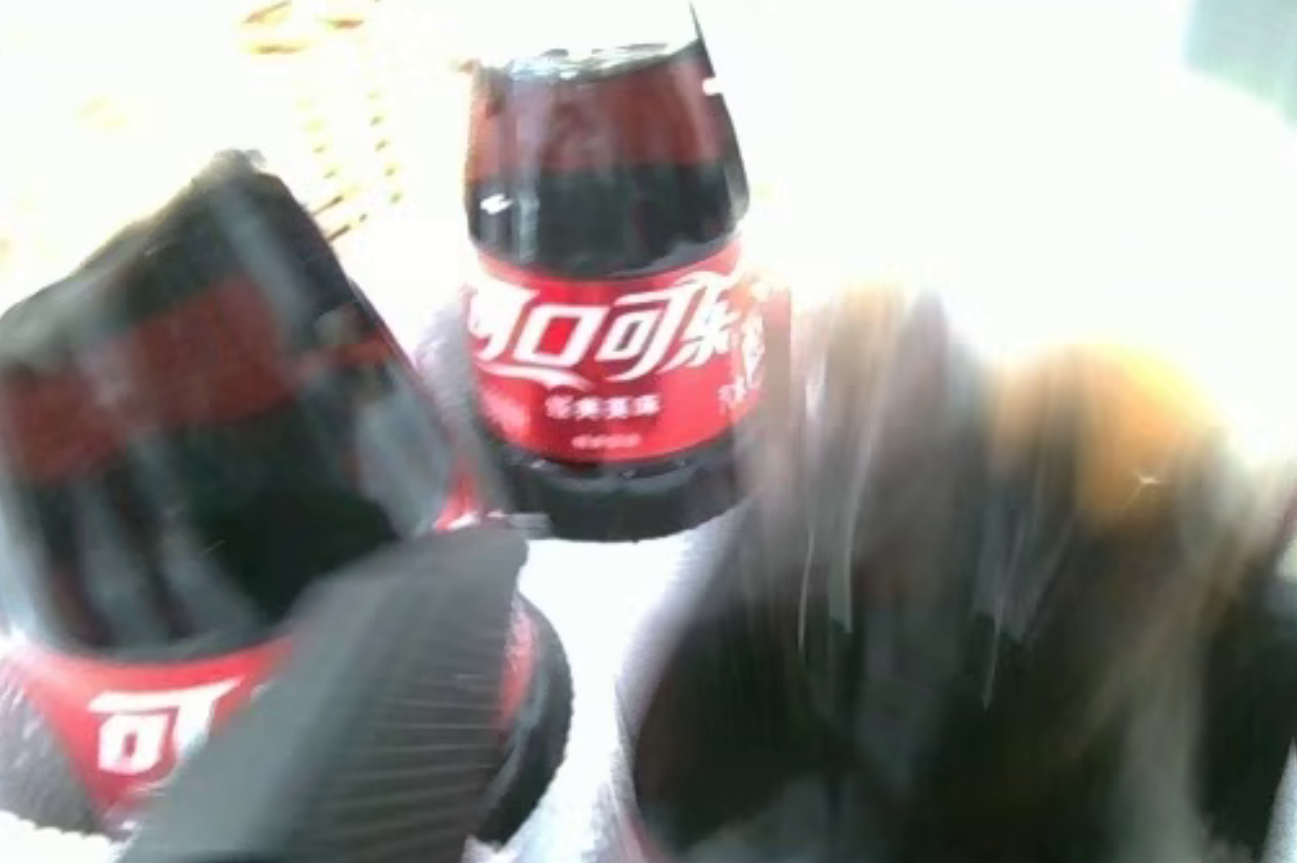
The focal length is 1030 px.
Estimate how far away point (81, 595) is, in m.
0.094
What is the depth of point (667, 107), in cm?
15.1
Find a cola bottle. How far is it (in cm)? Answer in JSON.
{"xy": [618, 311], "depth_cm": 15.6}
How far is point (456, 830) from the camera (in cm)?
8.0
